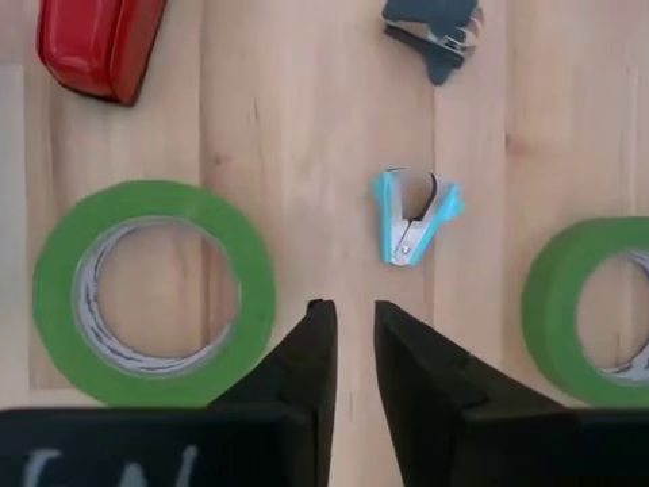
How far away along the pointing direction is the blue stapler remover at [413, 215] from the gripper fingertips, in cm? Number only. 15.8
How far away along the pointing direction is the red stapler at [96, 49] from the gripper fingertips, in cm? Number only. 11.7
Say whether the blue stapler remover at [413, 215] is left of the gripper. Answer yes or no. No.
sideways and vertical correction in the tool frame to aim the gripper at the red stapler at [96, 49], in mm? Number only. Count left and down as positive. +110, -73
